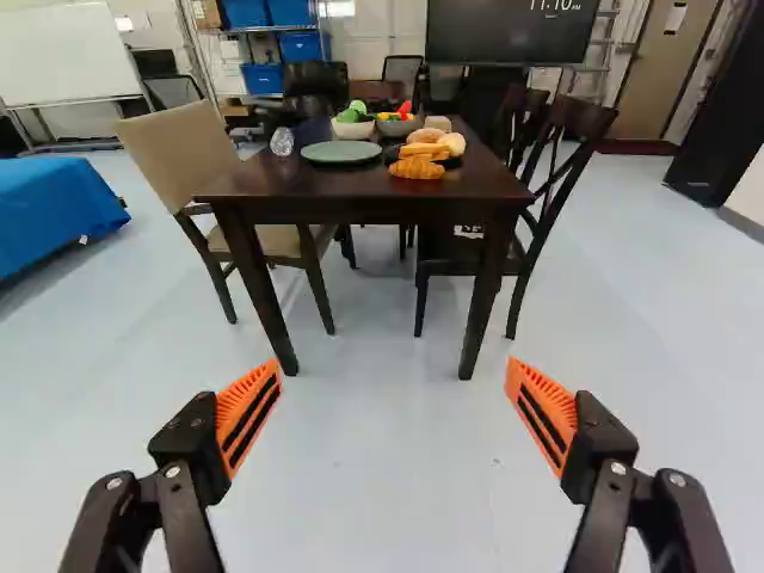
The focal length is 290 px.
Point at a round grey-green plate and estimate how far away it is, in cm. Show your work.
Position in the image: (342, 152)
Endpoints: (301, 152), (381, 152)
Size in the image = 381 − 301 = 80 px
Physical size ≈ 24.1 cm
Distance from the camera = focal length × physical size ÷ size in the image = 290 × 24.1 ÷ 80 = 87.4 cm
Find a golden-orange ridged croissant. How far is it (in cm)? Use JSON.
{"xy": [414, 170], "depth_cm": 70.2}
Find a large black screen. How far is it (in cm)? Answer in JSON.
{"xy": [512, 34], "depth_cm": 298.4}
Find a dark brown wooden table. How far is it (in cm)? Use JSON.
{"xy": [346, 185], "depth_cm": 67.9}
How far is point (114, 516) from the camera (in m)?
0.089
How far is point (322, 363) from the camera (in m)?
1.131
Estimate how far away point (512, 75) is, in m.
3.260
